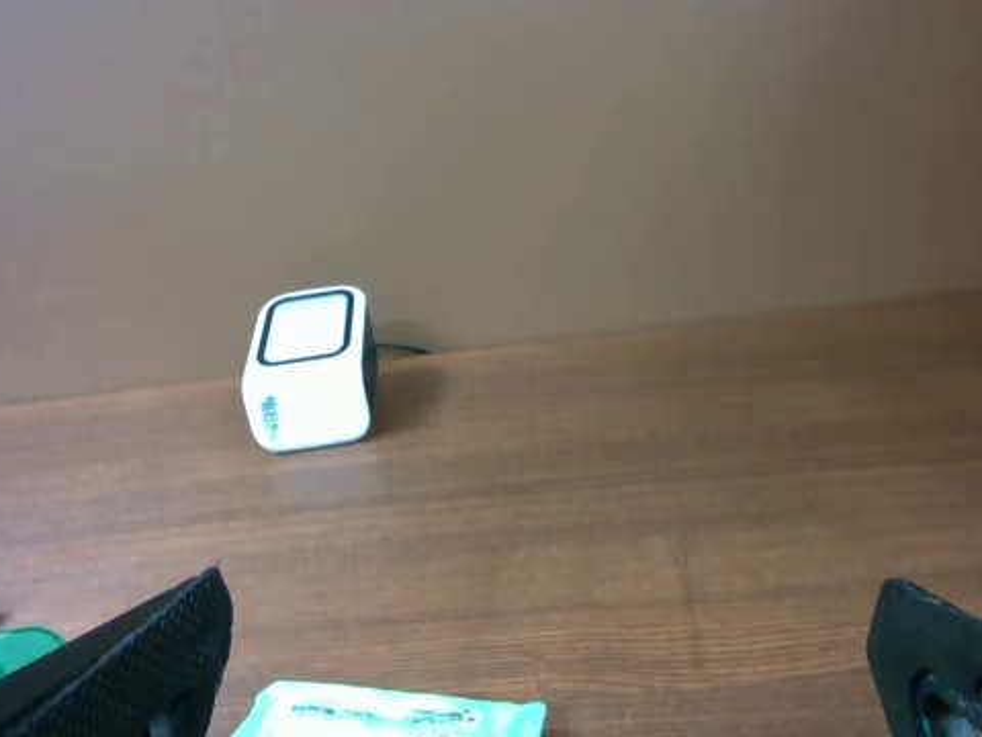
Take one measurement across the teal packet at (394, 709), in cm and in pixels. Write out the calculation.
Real size ~ 12.1 cm
Edge pixels: (252, 709), (545, 709)
Size in pixels = 545 - 252 = 293 px
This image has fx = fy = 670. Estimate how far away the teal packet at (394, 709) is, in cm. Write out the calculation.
Depth = focal length * real size / size in pixels = 670 * 12.1 / 293 = 27.7 cm
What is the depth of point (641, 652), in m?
0.30
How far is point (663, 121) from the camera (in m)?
0.55
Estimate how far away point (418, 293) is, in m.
0.61
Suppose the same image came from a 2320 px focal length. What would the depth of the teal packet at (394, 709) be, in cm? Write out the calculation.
Depth = focal length * real size / size in pixels = 2320 * 12.1 / 293 = 95.8 cm
